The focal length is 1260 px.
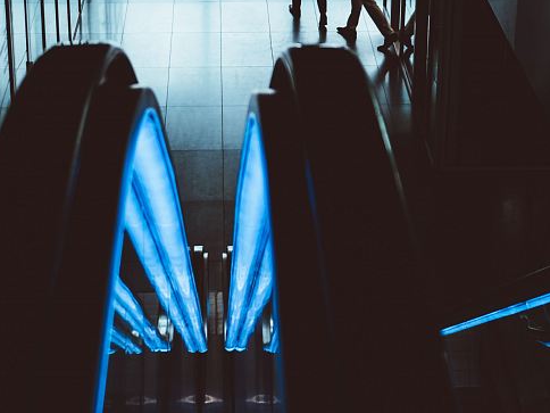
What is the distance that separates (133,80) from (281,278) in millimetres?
1634

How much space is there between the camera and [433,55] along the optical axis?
14183 mm

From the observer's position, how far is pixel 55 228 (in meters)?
2.75

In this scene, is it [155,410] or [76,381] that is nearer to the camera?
[76,381]

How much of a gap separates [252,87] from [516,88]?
2.94 meters

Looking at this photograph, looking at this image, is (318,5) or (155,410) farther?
(318,5)

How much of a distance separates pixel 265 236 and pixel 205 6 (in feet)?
39.2

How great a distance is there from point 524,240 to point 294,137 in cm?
976

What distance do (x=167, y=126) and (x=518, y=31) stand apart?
158 inches

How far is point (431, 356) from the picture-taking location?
97.2 inches

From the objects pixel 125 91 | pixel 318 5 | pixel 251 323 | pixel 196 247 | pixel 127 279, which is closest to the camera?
pixel 125 91

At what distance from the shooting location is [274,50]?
50.8 ft

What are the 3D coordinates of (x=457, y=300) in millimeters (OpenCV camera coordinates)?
(1659, 860, 11662)

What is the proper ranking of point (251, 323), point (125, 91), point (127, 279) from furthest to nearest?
point (127, 279) > point (251, 323) > point (125, 91)

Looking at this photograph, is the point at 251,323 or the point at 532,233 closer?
the point at 251,323

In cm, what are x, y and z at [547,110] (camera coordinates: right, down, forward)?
(232, -82, 1096)

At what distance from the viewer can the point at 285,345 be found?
2510mm

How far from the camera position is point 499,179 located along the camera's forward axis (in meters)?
13.5

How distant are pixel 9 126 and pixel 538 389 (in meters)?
5.77

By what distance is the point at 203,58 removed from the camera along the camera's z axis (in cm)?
1558

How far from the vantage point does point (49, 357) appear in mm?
2443

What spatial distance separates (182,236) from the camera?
5996 mm

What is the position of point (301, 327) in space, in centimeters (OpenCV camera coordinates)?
(5, 24, 254)
